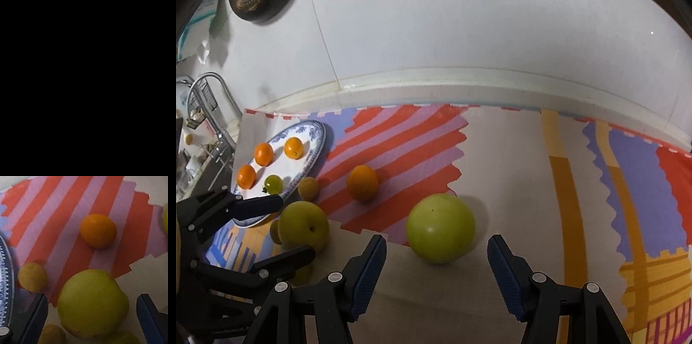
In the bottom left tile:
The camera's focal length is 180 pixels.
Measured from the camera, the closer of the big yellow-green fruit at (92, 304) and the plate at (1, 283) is the big yellow-green fruit.
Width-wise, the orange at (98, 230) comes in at 36mm.
